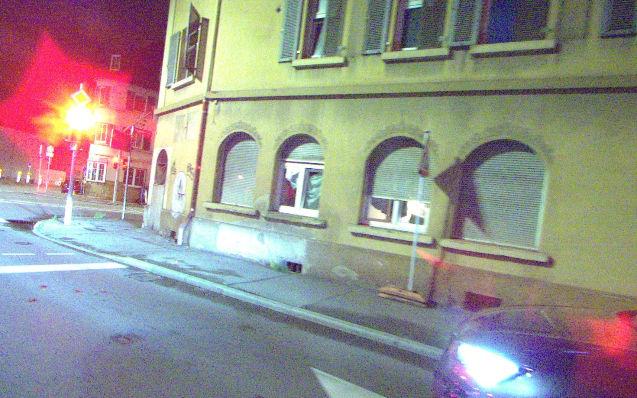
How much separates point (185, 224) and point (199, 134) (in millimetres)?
2394

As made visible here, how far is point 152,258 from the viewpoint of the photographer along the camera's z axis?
756 centimetres

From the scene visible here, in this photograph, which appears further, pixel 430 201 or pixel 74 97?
pixel 74 97

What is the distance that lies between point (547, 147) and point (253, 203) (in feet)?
20.2

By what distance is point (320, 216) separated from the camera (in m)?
7.98

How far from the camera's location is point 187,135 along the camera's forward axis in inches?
418

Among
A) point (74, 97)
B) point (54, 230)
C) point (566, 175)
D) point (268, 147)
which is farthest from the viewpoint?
point (74, 97)

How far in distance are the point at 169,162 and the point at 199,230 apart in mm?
3165

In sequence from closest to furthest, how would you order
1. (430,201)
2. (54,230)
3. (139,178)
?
1. (430,201)
2. (54,230)
3. (139,178)

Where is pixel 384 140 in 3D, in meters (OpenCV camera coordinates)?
(1.33, -1.13, 7.47)

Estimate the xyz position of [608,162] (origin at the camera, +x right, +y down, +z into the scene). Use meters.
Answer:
(4.52, -0.54, 5.88)

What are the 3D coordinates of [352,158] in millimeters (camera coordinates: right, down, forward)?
(708, -809, 7747)

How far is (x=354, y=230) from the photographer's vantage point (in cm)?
749

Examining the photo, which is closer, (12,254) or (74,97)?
(12,254)

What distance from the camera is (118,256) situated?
24.8 ft

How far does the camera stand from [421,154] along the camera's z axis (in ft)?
24.1

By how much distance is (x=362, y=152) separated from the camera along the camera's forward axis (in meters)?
7.65

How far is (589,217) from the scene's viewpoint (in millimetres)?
5925

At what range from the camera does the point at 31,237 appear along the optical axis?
355 inches

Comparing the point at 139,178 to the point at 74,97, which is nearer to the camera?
the point at 74,97

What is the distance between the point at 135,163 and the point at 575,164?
3265 cm

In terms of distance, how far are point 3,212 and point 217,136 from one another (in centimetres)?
1000

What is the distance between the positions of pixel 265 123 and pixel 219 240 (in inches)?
119
